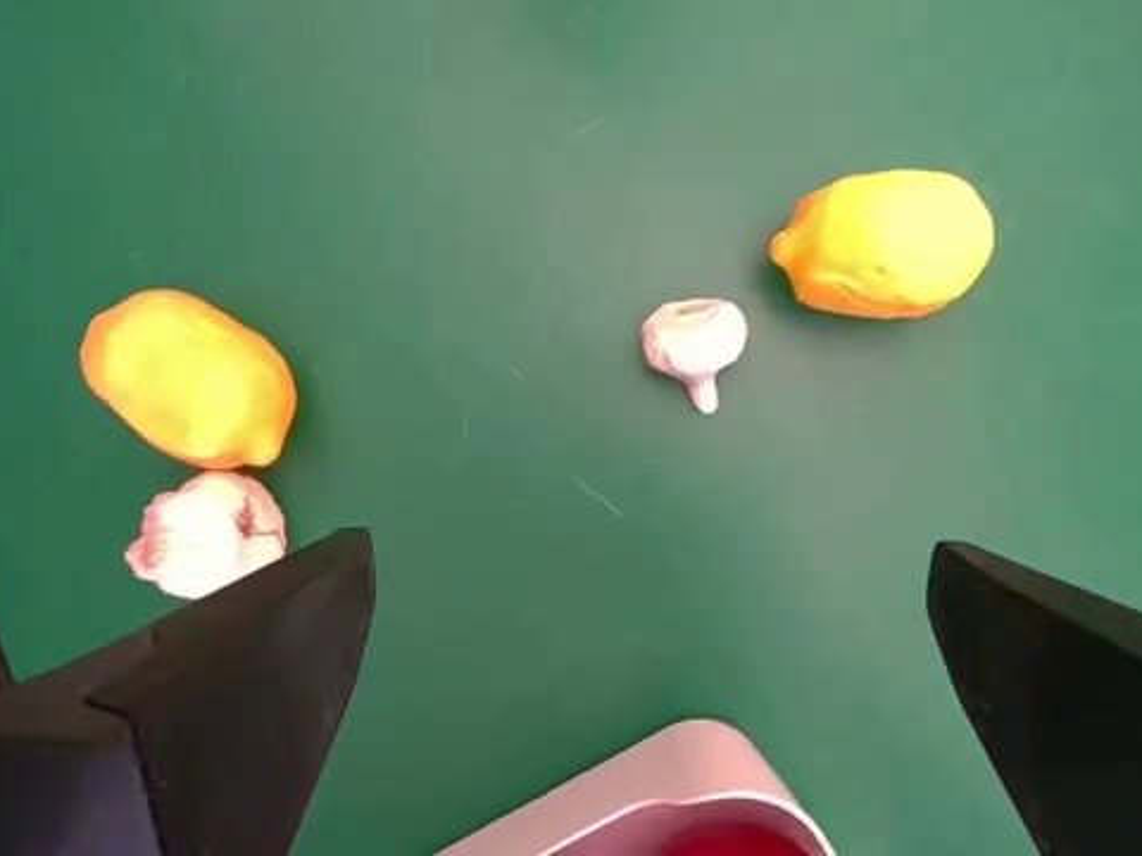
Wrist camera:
The lemon near (898,238) length?
[a] 15.4 centimeters
[b] 10.5 centimeters
[c] 7.1 centimeters
Answer: c
How wide does the hand have to open to take the small garlic bulb near (693,345)?
[a] 14.3 centimeters
[b] 3.1 centimeters
[c] 6.7 centimeters
Answer: b
How wide does the lemon near (898,238) measure?
[a] 21.6 centimeters
[b] 9.9 centimeters
[c] 4.5 centimeters
Answer: c
Checking: how far is the lemon near (898,238) from my camera right now?
[a] 51.1 centimeters
[b] 23.8 centimeters
Answer: b
Distance of the small garlic bulb near (693,345) from the lens?
[a] 25.7 centimeters
[b] 52.3 centimeters
Answer: a
